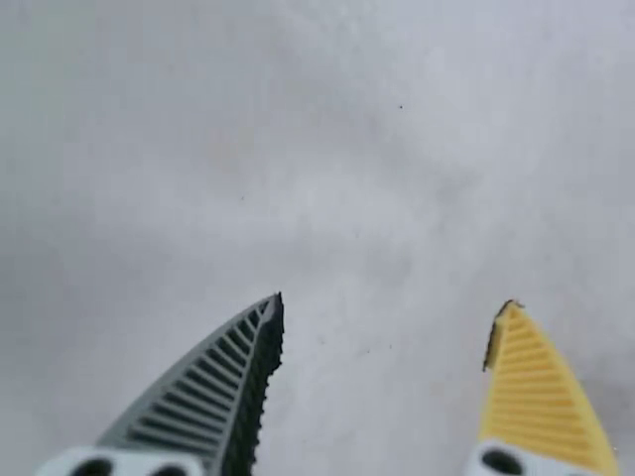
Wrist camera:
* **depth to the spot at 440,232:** 16.6 centimetres
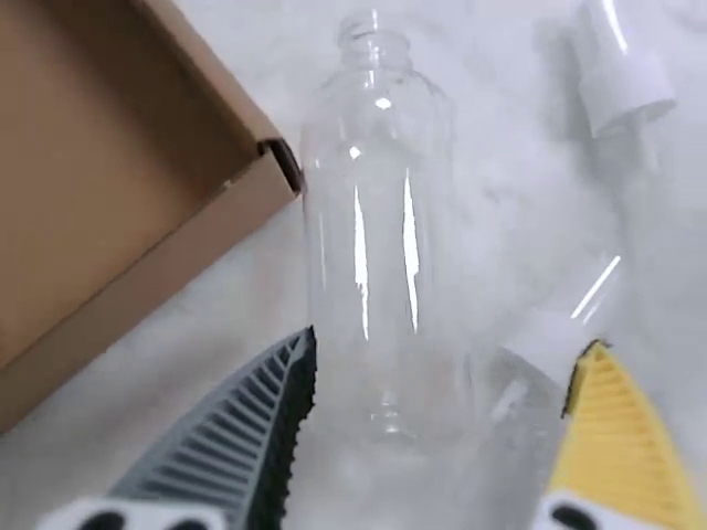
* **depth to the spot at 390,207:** 16.9 centimetres
